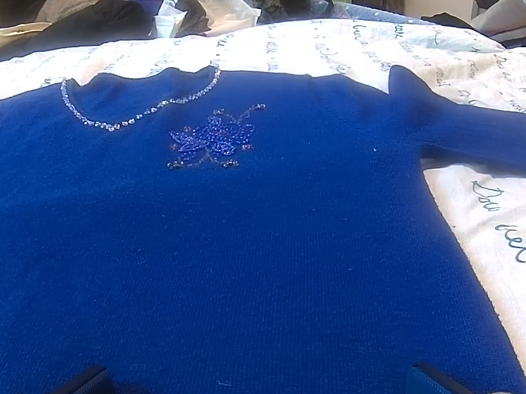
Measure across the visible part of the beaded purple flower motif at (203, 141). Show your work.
Real size ≈ 5.9 cm
Edge pixels: (169, 146), (253, 134)
Size in the image = √((253 − 169)² + (146 − 134)²) = 85 px
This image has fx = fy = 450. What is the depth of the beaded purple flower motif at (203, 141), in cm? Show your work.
Depth = focal length × real size ÷ size in the image = 450 × 5.9 ÷ 85 = 31.2 cm
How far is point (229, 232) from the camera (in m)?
0.210
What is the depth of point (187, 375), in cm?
15.0
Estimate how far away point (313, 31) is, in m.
0.629
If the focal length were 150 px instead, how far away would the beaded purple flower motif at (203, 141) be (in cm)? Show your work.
Depth = focal length × real size ÷ size in the image = 150 × 5.9 ÷ 85 = 10.4 cm
